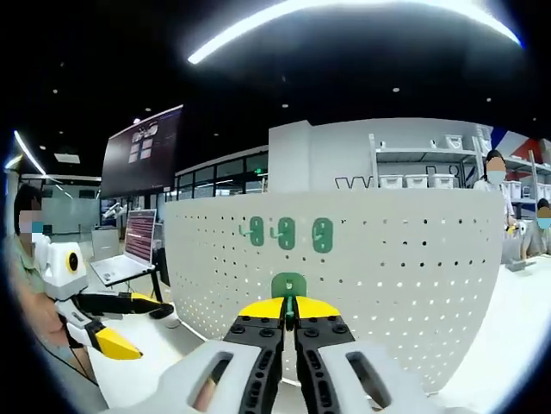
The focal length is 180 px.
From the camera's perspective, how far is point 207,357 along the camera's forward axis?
44 mm

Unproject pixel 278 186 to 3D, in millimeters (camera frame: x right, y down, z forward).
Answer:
(-114, -411, 2883)

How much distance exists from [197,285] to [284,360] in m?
0.250

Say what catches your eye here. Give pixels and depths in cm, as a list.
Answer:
- mounting plate (388, 276): 18.6 cm

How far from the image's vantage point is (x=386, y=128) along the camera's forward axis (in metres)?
2.295

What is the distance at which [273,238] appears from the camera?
0.849 ft

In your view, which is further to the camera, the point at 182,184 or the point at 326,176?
the point at 182,184

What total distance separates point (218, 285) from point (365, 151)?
274.5cm

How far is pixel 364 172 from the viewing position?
2.476 m

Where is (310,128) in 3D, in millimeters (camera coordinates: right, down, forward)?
(417, -1414, 2841)

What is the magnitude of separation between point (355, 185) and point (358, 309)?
2577mm

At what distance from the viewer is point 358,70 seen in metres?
1.547

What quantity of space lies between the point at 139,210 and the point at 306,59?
2.118 metres

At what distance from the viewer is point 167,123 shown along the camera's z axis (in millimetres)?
547

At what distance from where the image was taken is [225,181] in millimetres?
4243

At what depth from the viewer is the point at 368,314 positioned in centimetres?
19.5

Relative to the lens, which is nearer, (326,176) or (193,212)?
(193,212)

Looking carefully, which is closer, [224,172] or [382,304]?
[382,304]
